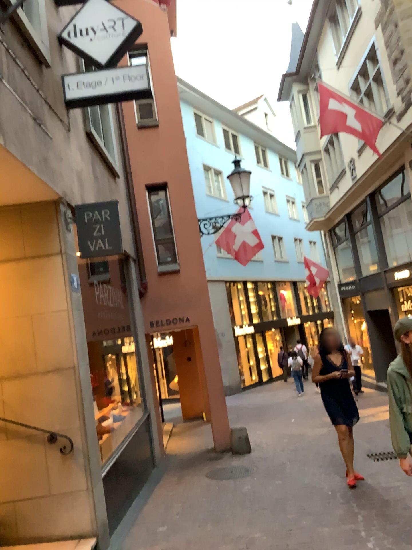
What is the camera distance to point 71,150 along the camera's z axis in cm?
444

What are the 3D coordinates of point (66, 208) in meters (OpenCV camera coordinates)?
(-1.26, -0.55, 4.18)

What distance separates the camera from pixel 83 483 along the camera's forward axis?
3.82 meters

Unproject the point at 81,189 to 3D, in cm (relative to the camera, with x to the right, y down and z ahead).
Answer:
(-119, -77, 444)

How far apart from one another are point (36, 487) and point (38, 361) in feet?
3.37

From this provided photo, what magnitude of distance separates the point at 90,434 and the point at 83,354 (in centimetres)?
67

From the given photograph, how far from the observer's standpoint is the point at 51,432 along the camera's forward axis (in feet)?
12.7

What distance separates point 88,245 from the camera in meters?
4.23

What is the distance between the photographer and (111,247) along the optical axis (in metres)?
4.21

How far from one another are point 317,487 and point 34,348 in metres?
3.17

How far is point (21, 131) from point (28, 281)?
1.36 metres

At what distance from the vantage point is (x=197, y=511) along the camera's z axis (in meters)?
4.63

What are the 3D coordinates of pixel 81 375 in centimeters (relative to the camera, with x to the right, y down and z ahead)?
(-106, 92, 395)

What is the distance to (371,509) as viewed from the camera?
4.08 meters

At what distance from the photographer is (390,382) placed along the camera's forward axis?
3.05 metres

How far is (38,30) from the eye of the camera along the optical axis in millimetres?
3949
